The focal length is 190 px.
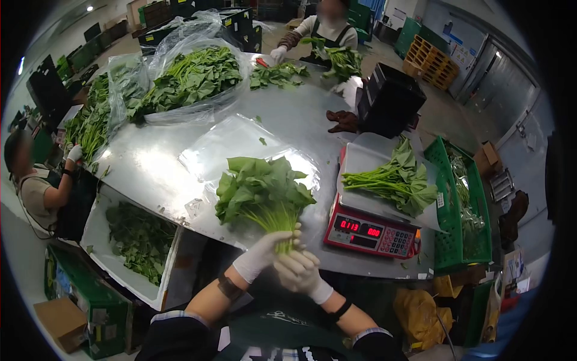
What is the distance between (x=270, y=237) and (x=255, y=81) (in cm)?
75.7

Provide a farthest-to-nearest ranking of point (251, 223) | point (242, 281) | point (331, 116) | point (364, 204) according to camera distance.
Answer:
point (331, 116), point (251, 223), point (364, 204), point (242, 281)

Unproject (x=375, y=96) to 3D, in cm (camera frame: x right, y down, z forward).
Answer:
(35.8, -30.1, 56.6)

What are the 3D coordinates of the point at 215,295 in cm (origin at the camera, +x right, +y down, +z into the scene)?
(-14.0, 26.1, 33.3)

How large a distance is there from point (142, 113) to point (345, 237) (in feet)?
3.124

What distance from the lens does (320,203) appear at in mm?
558

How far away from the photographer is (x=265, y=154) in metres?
0.624

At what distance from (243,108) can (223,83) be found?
145 mm

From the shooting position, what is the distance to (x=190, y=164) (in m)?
0.588

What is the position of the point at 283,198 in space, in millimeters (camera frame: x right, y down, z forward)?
(12, 48, 435)

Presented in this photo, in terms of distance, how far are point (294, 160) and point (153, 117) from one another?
64.7 cm

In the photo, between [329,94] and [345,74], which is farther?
[329,94]

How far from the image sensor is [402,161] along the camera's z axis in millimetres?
456

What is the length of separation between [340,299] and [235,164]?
1.493 feet

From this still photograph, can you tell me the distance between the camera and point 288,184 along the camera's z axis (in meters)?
0.449

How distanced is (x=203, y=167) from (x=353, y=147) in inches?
19.38

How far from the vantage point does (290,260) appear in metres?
0.351

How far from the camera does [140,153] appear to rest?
1.927ft

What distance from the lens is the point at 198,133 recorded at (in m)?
0.659

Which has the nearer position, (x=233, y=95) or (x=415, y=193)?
(x=415, y=193)

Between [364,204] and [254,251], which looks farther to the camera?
[364,204]

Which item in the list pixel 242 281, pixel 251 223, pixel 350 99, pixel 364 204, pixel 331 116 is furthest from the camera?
pixel 350 99

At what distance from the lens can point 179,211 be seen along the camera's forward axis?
50.6cm
